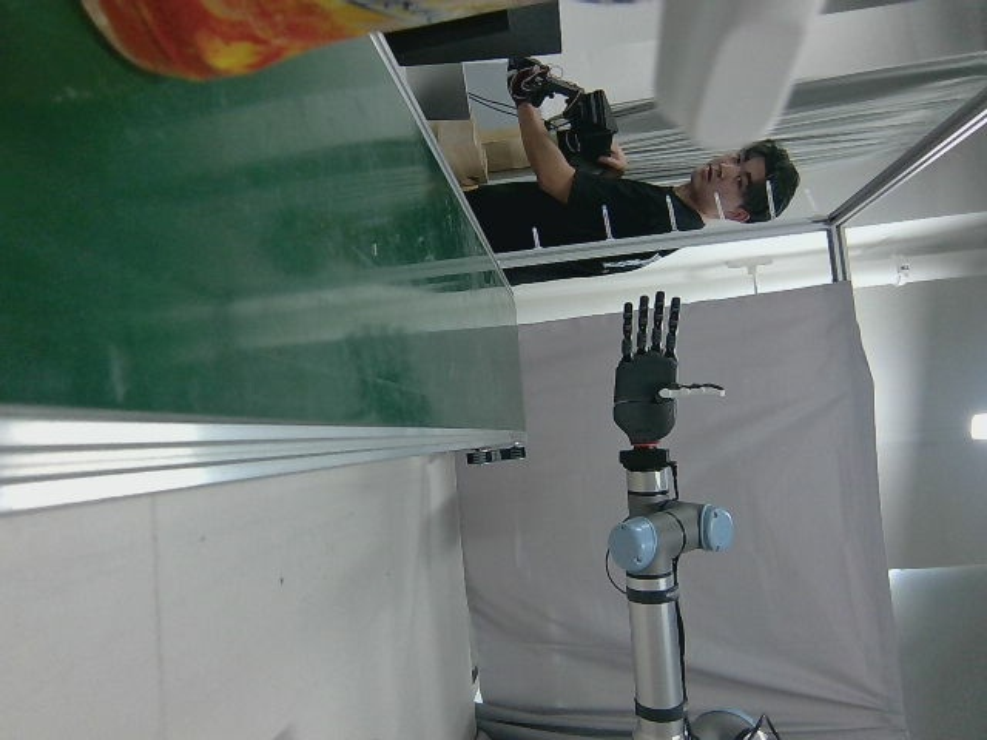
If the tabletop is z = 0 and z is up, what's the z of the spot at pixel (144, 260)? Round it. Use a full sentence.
The spot at pixel (144, 260) is 0.00 m above the tabletop.
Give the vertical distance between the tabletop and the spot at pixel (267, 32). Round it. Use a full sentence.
The spot at pixel (267, 32) is 0.04 m above the tabletop.
